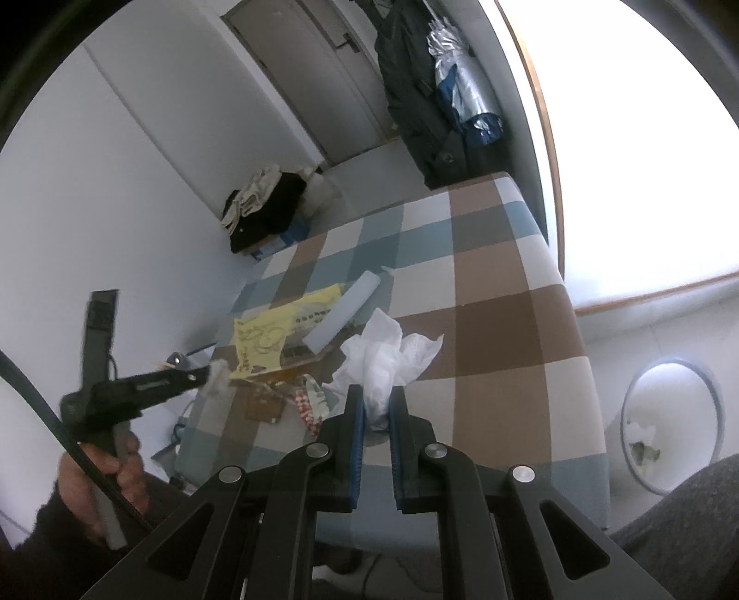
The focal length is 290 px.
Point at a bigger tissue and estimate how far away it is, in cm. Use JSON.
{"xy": [383, 359], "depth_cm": 13.6}
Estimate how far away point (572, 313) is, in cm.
16.7
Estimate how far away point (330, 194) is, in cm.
162.1
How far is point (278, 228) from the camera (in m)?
1.238
